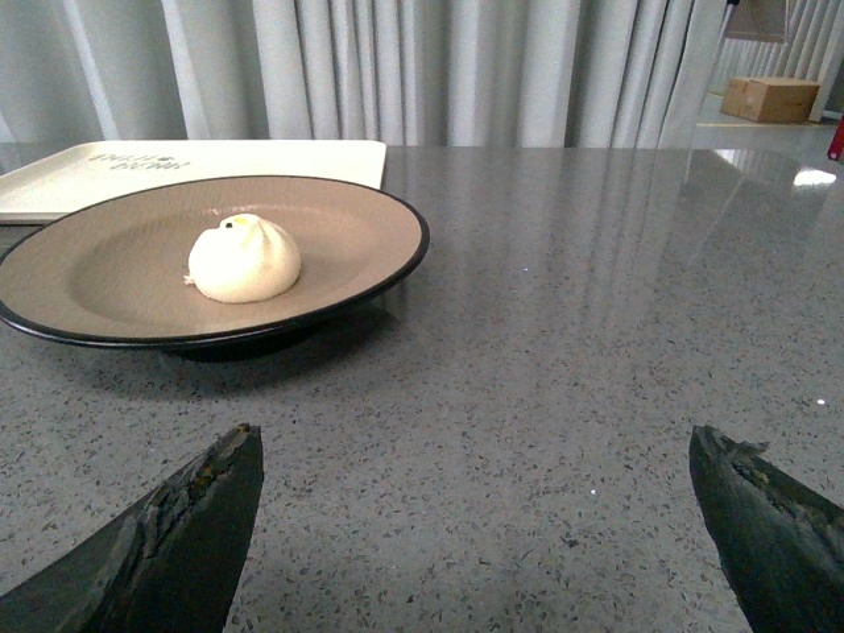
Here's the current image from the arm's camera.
[request] Ignore everything else; how wide is the white pleated bun seen at (244,259) in centimeters?
[reply] approx. 5.7 cm
[request] what is distance of the white pleated bun seen at (244,259) to the camera
Measure in centimeters.
[reply] approx. 26.5 cm
[request] Find the distance between the cream-white tray seen at (79,178) and the camera. Measure in centimeters.
[reply] approx. 55.7 cm
[request] How far is it from the white pleated bun seen at (244,259) over to the cream-white tray seen at (79,178) in centimeters?
[reply] approx. 42.0 cm
